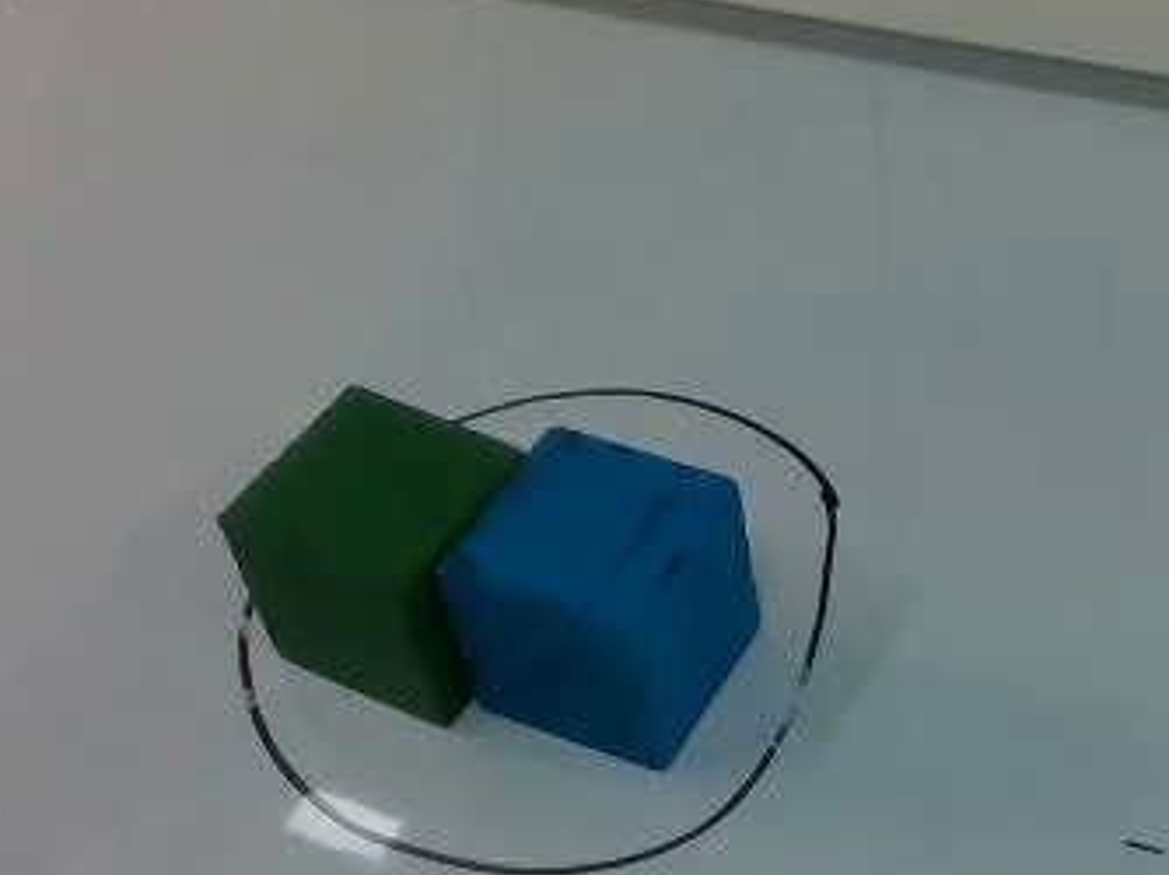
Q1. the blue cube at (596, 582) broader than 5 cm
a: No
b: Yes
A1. b

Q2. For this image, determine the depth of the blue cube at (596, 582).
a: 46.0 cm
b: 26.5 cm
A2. a

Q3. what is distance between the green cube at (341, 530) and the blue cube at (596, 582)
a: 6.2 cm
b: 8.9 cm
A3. a

